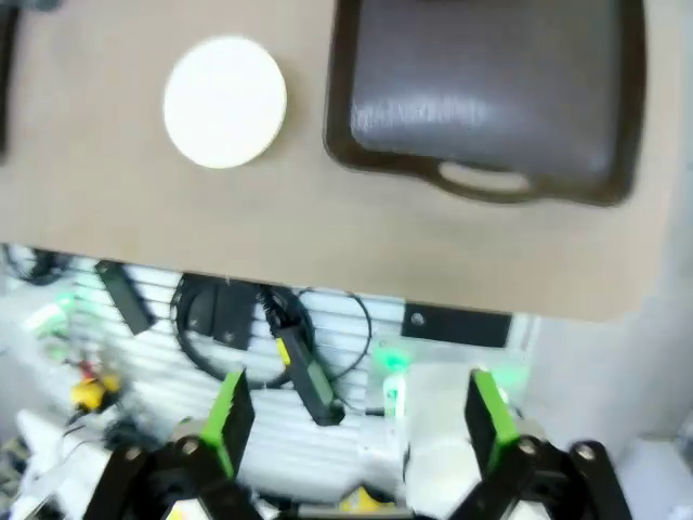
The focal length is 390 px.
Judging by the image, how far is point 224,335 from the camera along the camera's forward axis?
58.2 centimetres

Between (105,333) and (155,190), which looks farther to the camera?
(105,333)

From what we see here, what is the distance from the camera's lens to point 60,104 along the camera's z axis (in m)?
0.363

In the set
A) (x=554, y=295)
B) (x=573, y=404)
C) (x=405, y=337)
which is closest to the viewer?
(x=554, y=295)

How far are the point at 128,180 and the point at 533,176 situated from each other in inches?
16.42

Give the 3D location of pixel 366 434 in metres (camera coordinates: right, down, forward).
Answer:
(0.023, 0.268, 0.596)

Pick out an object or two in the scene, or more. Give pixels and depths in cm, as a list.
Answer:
- bowl (225, 103): 30.0 cm

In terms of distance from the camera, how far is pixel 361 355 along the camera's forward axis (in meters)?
0.571

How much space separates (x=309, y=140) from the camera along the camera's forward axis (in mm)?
344

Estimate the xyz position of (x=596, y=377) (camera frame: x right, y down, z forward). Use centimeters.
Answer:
(96.3, 42.9, 130.6)

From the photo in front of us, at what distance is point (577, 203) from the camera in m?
0.299

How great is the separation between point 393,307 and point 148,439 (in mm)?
607

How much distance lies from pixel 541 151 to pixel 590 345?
1.259 metres

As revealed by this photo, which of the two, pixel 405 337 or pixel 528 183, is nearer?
pixel 528 183

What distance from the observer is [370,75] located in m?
0.314

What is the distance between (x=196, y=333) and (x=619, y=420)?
1714 mm

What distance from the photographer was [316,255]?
380mm

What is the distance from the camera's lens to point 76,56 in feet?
1.116
